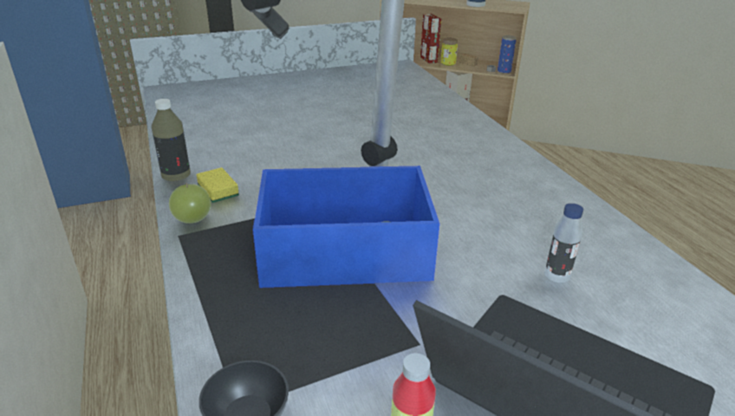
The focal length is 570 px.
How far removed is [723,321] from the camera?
91.2 centimetres

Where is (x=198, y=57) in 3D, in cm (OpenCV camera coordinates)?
(-53.1, -47.1, 177.2)

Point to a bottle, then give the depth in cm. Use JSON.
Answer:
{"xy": [413, 388], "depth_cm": 63.4}

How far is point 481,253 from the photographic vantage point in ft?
3.460

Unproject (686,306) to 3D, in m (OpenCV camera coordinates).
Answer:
(0.530, 0.164, 0.940)

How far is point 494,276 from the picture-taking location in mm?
999

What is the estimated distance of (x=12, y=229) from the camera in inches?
53.43

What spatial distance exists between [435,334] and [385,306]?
26.1cm

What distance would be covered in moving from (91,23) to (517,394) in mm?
2386

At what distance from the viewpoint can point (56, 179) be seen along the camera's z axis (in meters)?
2.551

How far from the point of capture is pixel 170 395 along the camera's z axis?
1739 mm

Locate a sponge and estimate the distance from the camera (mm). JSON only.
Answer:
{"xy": [217, 185], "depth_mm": 1196}

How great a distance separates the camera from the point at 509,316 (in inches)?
35.21

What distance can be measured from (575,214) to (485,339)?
0.405 metres

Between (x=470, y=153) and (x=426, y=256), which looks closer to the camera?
(x=426, y=256)

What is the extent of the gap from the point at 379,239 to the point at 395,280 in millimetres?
93

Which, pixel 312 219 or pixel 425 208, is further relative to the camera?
pixel 312 219

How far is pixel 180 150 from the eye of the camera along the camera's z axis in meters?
1.238

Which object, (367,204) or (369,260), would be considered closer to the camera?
(369,260)
